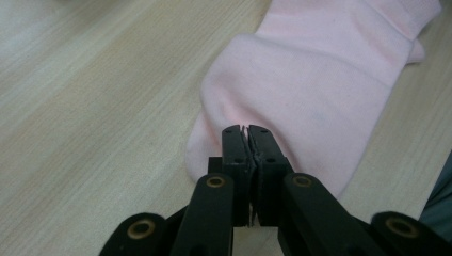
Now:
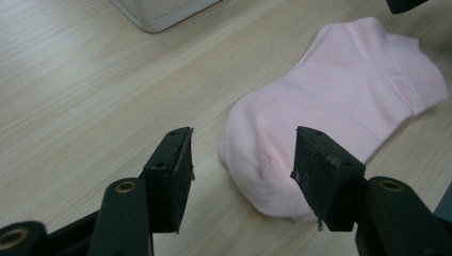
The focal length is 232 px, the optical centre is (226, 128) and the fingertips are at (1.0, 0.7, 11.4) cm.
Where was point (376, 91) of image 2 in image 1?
[366, 27]
